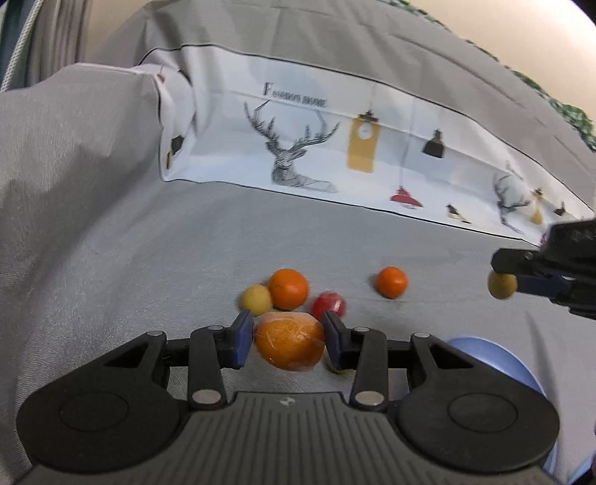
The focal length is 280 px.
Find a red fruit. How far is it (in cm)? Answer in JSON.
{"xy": [327, 300], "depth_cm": 24.2}
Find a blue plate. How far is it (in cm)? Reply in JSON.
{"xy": [489, 352], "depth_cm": 22.2}
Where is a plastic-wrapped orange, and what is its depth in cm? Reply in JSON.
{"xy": [288, 339], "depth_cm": 12.5}
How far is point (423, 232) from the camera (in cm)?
44.6
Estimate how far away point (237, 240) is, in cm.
31.9
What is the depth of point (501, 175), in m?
0.548
